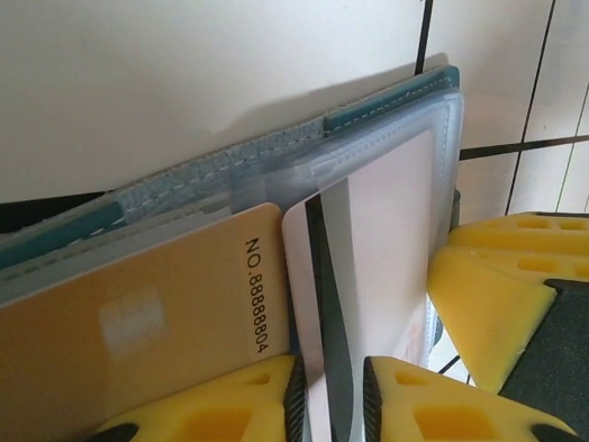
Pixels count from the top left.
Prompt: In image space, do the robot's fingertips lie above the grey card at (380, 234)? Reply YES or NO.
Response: NO

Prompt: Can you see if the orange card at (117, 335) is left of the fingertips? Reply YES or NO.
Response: YES

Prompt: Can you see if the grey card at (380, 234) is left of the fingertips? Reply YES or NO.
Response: NO

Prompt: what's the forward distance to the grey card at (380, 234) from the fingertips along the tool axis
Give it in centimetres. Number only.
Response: 2.6

